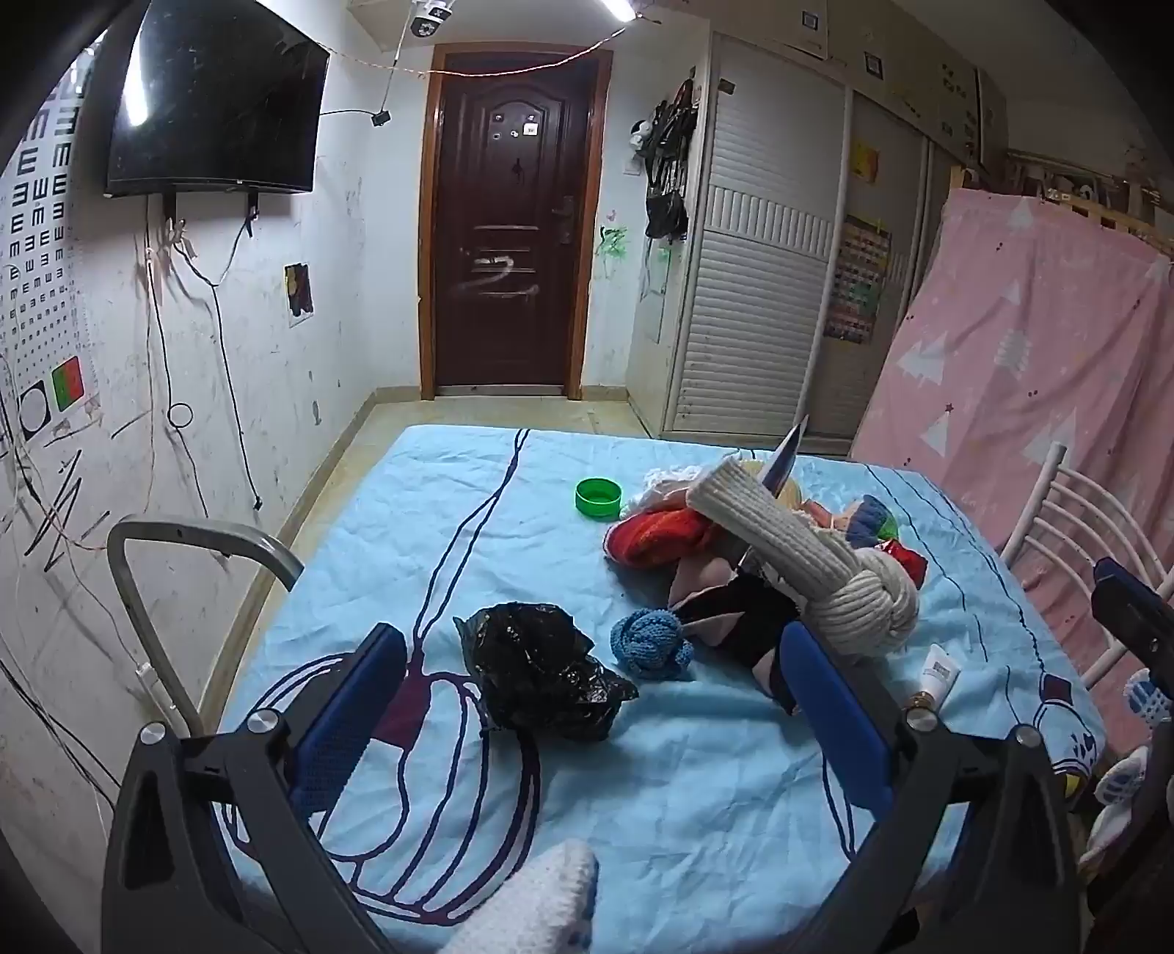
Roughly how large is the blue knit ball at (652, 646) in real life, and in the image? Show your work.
Physical span ≈ 3.2 cm
Opposite edges: (620, 663), (683, 632)
Span in the image = √((683 - 620)² + (663 - 632)²) = 70 px
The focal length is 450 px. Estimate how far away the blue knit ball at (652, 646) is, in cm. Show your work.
Depth = focal length × physical span / span in the image = 450 × 3.2 / 70 = 20.6 cm
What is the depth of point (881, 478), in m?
0.41
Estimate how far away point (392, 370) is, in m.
2.28
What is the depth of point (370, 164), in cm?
159.5
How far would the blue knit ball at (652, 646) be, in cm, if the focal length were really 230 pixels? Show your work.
Depth = focal length × physical span / span in the image = 230 × 3.2 / 70 = 10.5 cm
